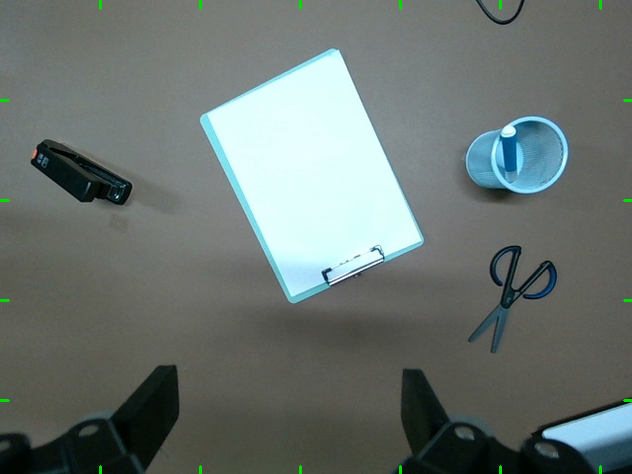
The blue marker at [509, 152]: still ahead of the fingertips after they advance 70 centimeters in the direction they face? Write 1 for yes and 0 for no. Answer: 0
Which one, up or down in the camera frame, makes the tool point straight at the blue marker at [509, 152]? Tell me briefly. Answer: Up in the wrist-cam view.
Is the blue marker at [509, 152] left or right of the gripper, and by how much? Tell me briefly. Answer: Approximately 24.9 centimeters right.
